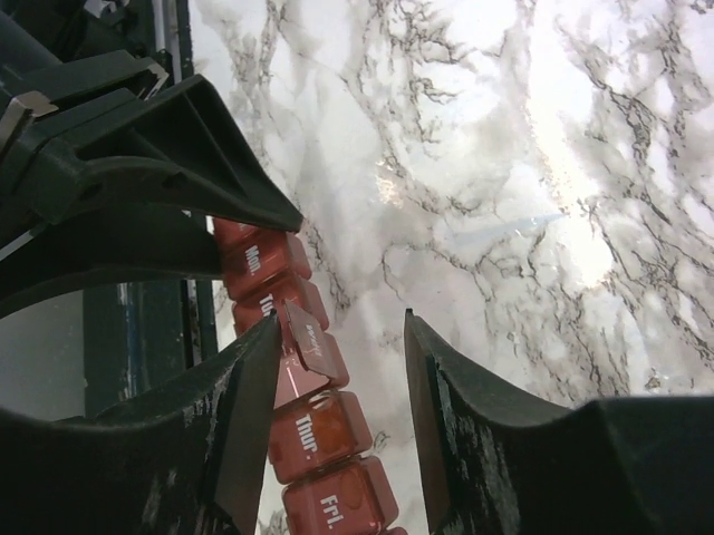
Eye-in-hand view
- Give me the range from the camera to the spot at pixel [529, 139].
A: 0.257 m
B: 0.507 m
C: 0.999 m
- A
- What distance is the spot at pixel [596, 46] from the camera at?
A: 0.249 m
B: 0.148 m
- A
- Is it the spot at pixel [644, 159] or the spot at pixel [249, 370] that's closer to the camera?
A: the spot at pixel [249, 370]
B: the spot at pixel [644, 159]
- A
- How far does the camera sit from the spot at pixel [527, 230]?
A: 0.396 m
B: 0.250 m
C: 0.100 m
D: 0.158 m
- B
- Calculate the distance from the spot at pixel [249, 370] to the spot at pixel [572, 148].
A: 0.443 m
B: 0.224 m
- B
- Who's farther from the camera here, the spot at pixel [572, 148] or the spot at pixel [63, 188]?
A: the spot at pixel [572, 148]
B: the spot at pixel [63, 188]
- A
